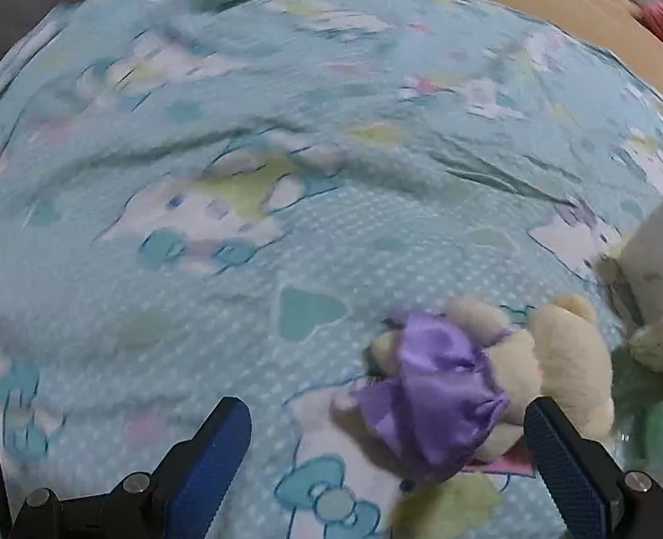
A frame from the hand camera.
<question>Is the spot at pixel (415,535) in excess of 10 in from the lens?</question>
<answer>no</answer>
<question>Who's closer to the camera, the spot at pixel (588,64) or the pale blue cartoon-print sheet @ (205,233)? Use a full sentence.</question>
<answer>Comparing the spot at pixel (588,64) and the pale blue cartoon-print sheet @ (205,233), the smaller distance from the camera belongs to the pale blue cartoon-print sheet @ (205,233).</answer>
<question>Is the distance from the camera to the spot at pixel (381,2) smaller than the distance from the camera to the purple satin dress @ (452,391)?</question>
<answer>no</answer>
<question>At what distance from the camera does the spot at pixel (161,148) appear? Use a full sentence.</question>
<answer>Looking through the camera, the spot at pixel (161,148) is about 0.197 m away.</answer>
